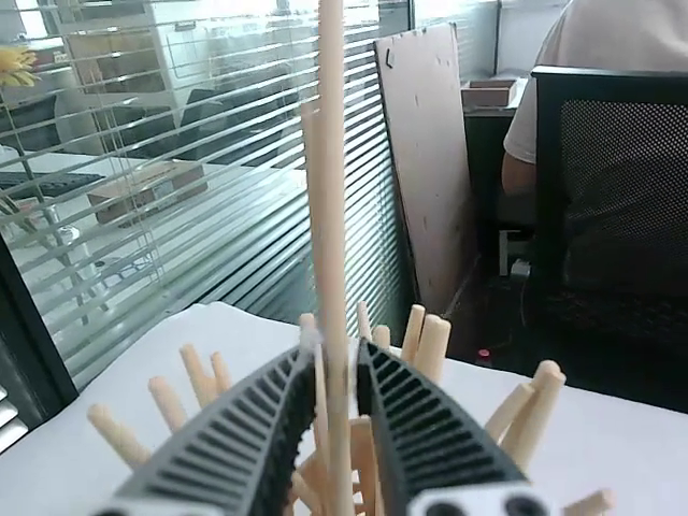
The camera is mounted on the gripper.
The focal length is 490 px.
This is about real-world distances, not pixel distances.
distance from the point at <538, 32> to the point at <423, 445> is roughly 192.5 centimeters
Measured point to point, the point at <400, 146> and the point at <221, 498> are 98.4 centimeters apart.
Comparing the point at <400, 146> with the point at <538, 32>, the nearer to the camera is the point at <400, 146>.
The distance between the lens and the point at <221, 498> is 7.8 centimeters.
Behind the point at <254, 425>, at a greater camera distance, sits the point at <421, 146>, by 100.6 centimeters.
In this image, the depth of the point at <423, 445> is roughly 8.9 centimeters.
